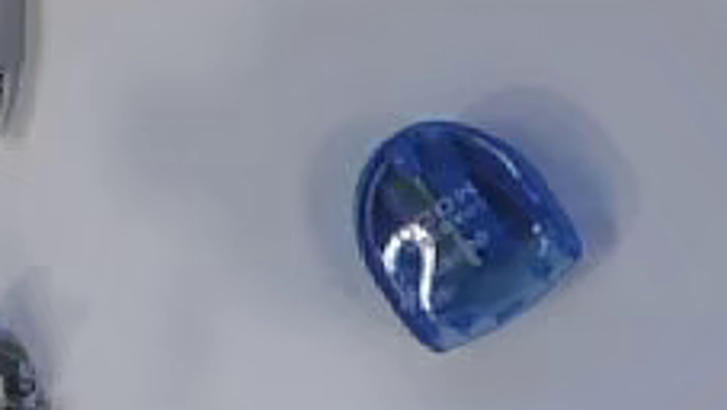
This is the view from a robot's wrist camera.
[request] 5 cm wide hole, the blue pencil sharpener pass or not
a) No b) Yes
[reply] b
